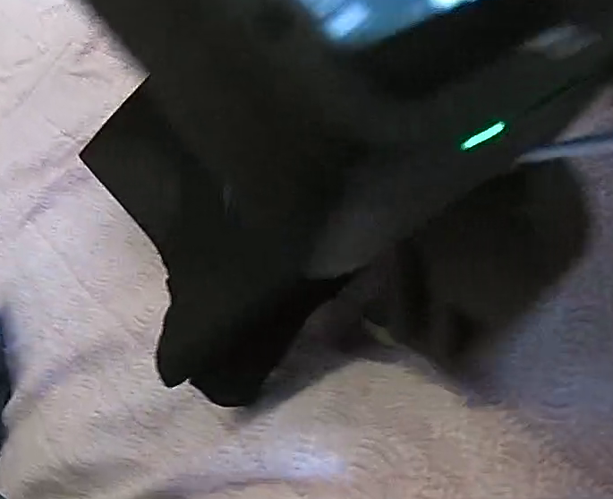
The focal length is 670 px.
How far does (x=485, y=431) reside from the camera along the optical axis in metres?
0.171

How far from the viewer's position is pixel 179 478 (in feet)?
0.757

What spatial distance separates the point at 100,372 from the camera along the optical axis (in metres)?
0.287

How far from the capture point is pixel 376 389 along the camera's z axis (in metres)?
0.198

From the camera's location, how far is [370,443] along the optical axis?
191 mm

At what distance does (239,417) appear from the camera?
0.227m

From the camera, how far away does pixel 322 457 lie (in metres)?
0.198

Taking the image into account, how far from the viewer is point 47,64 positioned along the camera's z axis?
0.538 metres

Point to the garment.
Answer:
(221, 331)
